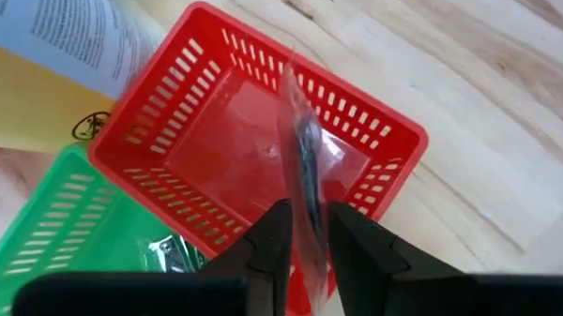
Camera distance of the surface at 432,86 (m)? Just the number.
0.208
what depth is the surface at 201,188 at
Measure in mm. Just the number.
218
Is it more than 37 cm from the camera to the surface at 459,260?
nope
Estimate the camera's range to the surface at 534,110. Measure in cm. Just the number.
19.7
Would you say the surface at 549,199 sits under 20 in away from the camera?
yep
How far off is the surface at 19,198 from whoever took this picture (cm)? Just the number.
24.2
